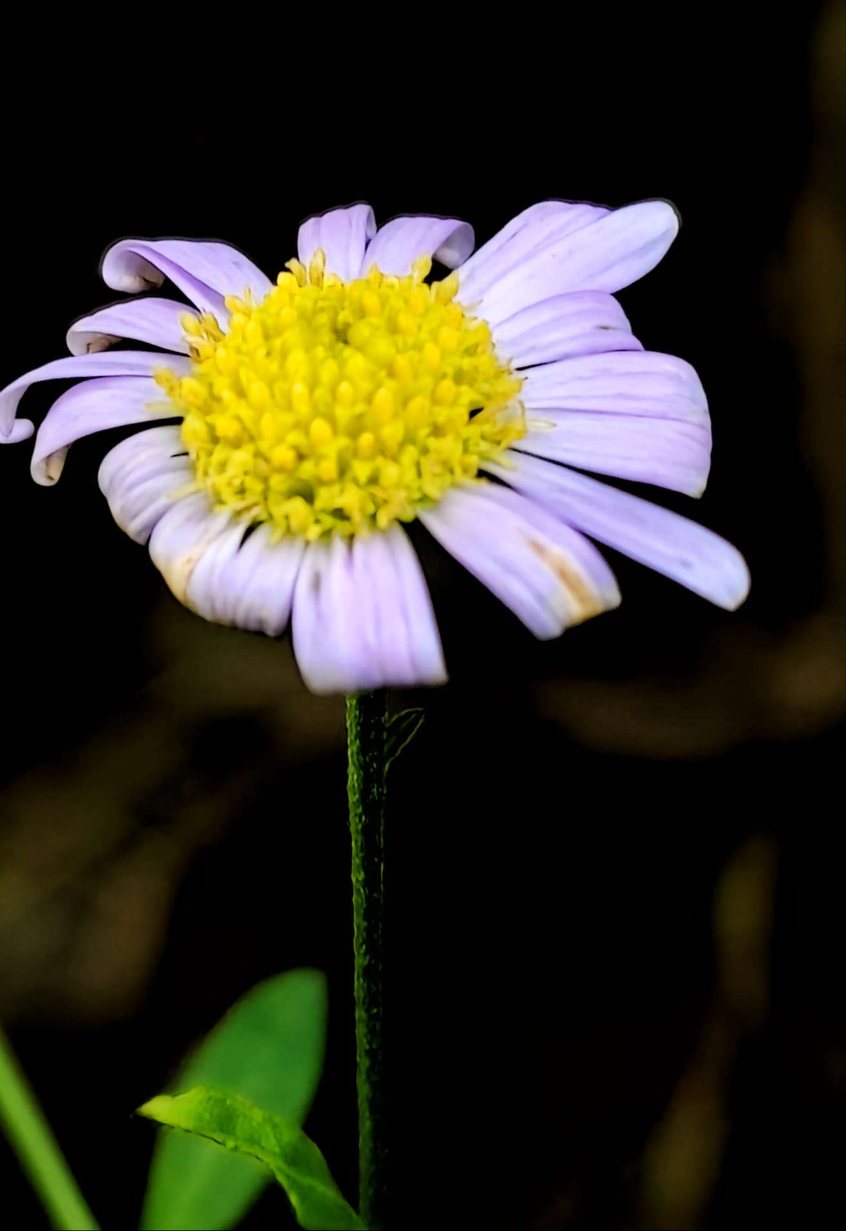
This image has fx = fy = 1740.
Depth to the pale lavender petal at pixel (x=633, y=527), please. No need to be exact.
6 cm
